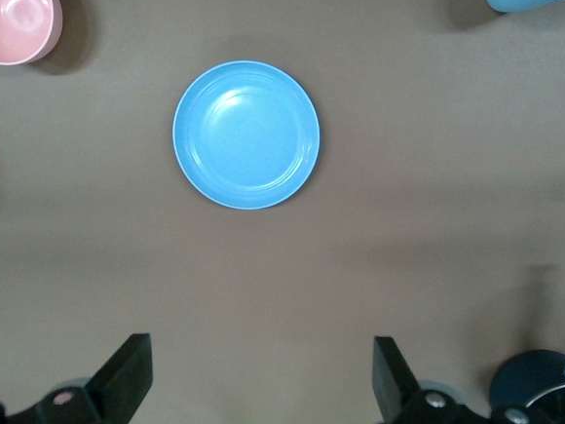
<question>The light blue plate at (245, 134) — depth?
1) 52.4 centimetres
2) 35.5 centimetres</question>
<answer>1</answer>
<question>Compare the depth of the point at (34, 303) and the point at (483, 2); which is closer to the camera?
1) the point at (483, 2)
2) the point at (34, 303)</question>
<answer>1</answer>
<question>Could you tell me how far apart the point at (483, 2) and the light blue plate at (245, 134) really are?
1) 17.3 centimetres
2) 35.5 centimetres
3) 149.2 centimetres
4) 72.7 centimetres</question>
<answer>2</answer>
<question>the point at (477, 7) vs the point at (469, 264), which is further away
1) the point at (477, 7)
2) the point at (469, 264)</question>
<answer>2</answer>
<question>In this picture, how far from the camera is the point at (277, 259)?
1) 92.1 centimetres
2) 57.3 centimetres
3) 238.1 centimetres
4) 148.1 centimetres</question>
<answer>2</answer>
